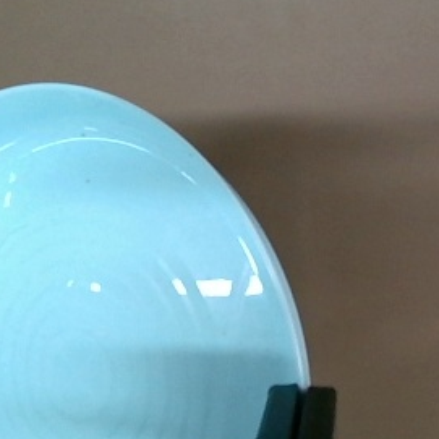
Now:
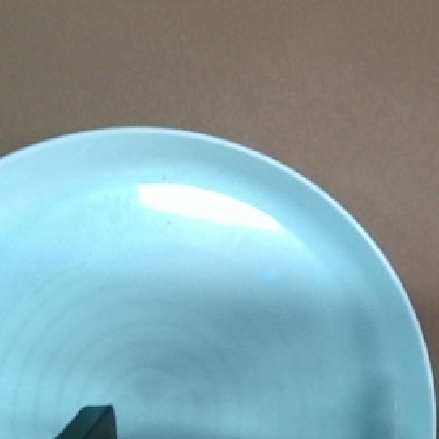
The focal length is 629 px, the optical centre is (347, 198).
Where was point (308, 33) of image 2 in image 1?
out of view
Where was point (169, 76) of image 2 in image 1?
out of view
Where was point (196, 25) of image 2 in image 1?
out of view
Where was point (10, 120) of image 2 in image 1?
out of view
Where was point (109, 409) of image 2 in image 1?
on the gripper
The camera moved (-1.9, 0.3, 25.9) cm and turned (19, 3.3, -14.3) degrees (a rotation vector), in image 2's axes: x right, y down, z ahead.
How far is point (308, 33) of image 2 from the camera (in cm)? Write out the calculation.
In image 1: out of view, so can't triangulate
Depth by eye ~ 22.5 cm
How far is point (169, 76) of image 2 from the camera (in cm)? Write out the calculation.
In image 1: out of view, so can't triangulate
Depth by eye ~ 22.0 cm
